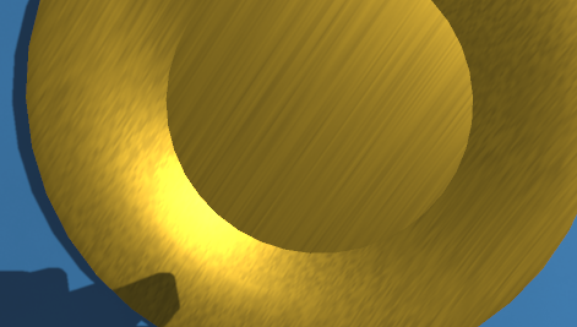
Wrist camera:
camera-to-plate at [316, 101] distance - 21.2 cm
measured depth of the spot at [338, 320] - 22.2 cm
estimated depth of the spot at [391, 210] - 22.0 cm
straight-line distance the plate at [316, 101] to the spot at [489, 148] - 5.6 cm
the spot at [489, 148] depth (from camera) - 20.9 cm
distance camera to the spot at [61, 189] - 21.1 cm
